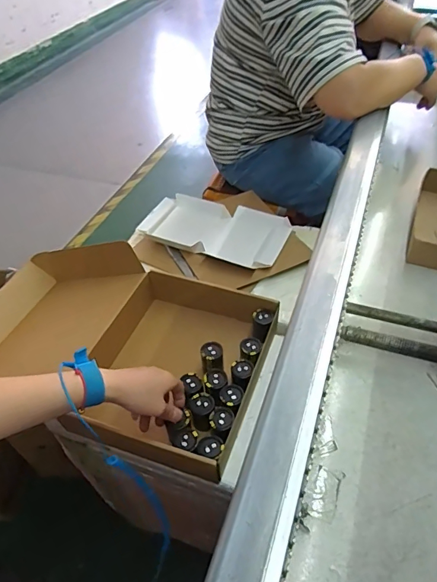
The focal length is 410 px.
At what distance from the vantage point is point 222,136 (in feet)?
3.51

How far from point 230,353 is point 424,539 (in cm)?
38.8

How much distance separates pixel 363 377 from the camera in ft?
1.65

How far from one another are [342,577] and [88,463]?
467mm

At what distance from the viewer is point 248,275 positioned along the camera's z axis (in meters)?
0.80

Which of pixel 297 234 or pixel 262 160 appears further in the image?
pixel 262 160

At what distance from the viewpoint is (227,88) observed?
100.7 centimetres

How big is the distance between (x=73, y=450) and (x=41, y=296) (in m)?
0.32

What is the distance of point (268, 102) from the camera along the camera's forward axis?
98.8 cm

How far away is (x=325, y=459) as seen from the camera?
0.43 m

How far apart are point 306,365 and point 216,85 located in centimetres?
86.0

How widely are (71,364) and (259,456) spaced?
0.25 m

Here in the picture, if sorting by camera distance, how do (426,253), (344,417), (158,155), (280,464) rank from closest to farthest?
(280,464) < (344,417) < (426,253) < (158,155)

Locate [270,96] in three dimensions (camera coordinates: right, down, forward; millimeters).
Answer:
(120, -440, 985)

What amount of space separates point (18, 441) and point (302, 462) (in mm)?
790

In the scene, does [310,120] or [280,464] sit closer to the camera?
[280,464]

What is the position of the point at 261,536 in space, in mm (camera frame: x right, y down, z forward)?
(31, 175, 278)

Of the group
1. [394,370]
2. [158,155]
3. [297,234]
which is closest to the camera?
[394,370]

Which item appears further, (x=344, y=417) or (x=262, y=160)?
(x=262, y=160)

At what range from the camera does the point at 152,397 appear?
1.604ft

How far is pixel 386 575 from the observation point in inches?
13.71

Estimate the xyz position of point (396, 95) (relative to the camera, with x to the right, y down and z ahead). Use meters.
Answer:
(0.331, -0.359, 0.790)

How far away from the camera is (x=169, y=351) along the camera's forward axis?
0.70 meters
